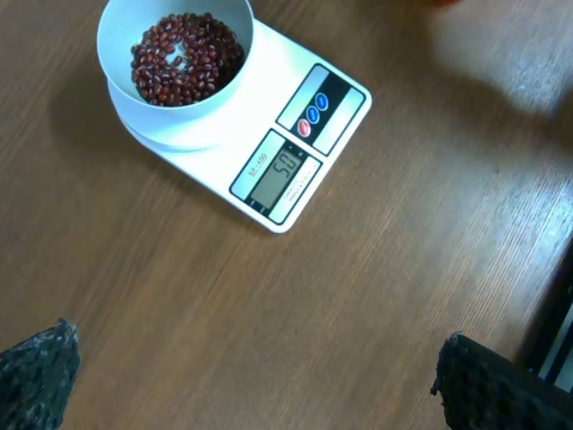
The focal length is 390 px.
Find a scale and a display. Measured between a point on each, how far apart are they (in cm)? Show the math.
Scale: pixel (267, 142), depth ≈ 33.9 cm
Display: pixel (285, 163), depth ≈ 33.8 cm
Offset across the image ≈ 2.4 cm
Depth offset = 33.9 - 33.8 = 0.1 cm
Straight-line distance = √(offset across the image² + depth offset²) = √(2.4² + 0.1²) = 2.4 cm
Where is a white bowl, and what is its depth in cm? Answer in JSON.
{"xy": [114, 40], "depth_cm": 30.6}
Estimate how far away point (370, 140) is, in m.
0.357
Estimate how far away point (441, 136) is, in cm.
35.4
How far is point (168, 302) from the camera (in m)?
0.343
